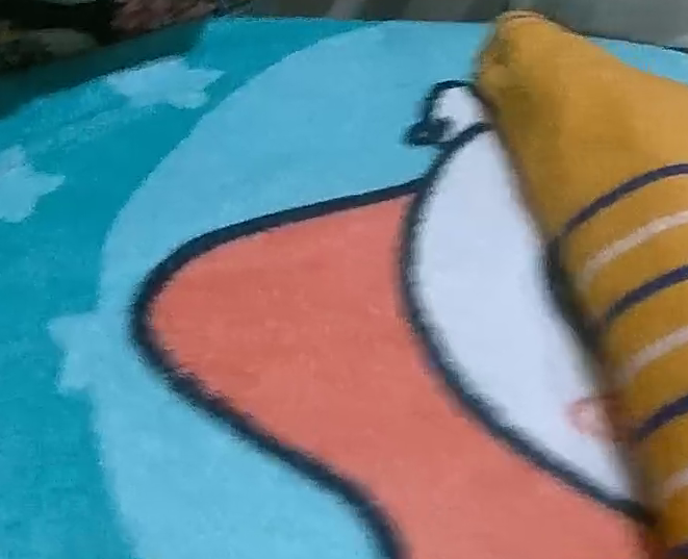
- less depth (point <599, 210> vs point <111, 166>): Point <599, 210>
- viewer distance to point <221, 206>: 277 millimeters
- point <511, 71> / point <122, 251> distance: 190 millimeters
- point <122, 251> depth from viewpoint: 262 millimeters
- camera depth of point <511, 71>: 280 millimeters
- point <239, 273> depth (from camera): 254 millimeters
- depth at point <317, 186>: 283 millimeters
